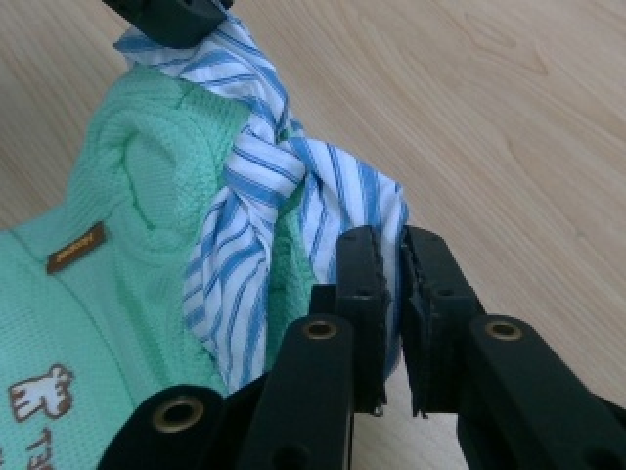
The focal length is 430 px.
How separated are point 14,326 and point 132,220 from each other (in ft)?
0.298

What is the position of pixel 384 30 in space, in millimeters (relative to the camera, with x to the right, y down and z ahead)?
(42, -118, 242)

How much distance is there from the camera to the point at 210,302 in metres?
0.099

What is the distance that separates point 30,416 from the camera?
178 millimetres

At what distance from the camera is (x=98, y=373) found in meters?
0.181

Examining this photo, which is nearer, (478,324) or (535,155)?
(478,324)

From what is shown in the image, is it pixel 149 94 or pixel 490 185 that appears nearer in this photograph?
pixel 149 94

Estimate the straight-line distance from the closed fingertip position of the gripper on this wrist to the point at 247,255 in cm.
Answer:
3.6

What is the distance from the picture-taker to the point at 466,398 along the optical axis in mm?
71

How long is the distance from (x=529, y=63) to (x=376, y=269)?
0.206m

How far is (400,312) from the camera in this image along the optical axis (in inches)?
3.53

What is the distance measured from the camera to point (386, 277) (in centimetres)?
9.1

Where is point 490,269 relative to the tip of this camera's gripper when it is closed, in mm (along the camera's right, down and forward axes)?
(59, 9, 71)

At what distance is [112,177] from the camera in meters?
0.156

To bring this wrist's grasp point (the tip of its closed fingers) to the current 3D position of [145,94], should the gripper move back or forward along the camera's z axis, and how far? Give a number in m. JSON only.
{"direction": "forward", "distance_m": 0.023}

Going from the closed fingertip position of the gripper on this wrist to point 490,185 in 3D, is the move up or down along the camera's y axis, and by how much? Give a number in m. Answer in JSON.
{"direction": "up", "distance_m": 0.030}

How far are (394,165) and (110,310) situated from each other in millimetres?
143

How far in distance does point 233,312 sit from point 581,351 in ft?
0.486

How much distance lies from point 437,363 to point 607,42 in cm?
24.7

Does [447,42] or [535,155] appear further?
[447,42]

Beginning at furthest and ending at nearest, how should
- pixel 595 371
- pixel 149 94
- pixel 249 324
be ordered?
pixel 595 371, pixel 149 94, pixel 249 324

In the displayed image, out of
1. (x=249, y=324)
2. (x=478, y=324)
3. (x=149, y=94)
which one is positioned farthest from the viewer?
(x=149, y=94)

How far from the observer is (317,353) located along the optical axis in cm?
6.4

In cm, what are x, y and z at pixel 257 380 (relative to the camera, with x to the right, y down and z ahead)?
(-0.9, 2.3, 6.9)

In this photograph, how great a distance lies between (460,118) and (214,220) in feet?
0.521

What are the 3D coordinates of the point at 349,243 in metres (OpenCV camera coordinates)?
(0.008, 0.002, 0.087)

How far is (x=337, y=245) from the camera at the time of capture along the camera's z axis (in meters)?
0.088
